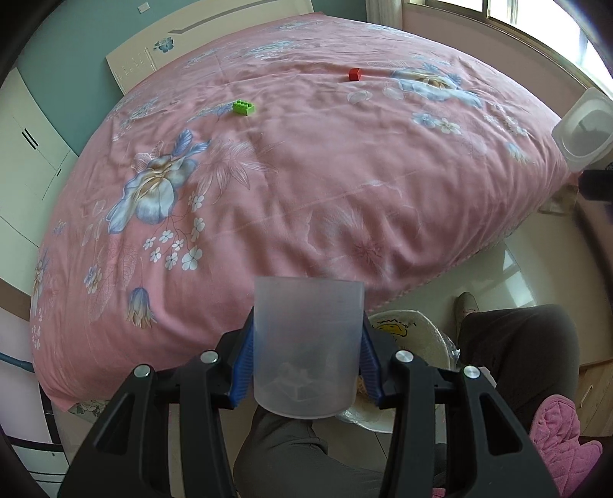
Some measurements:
Query: Range to the surface at [286, 374]?
Options: 3.6 centimeters | 7.7 centimeters
Result: 7.7 centimeters
Query: The green toy brick located at [243, 107] is how far from the camera?
Options: 37.2 centimeters | 130.3 centimeters | 69.6 centimeters
Result: 37.2 centimeters
Query: what depth is the red block located at [355, 74] at
Options: 38.1 centimeters | 56.7 centimeters
Result: 38.1 centimeters
Query: The surface at [270, 74]: how much farther than the pink flowered bed located at [306, 172]?
Options: 31.7 centimeters | 47.7 centimeters | 21.1 centimeters
Result: 21.1 centimeters
Query: Is the surface at [253, 231] nearer than 30 centimeters to the camera or not?
Options: No | Yes
Result: Yes
Query: what is distance between the surface at [270, 74] and the red block located at [355, 74]
Options: 11.9 centimeters | 23.8 centimeters
Result: 23.8 centimeters
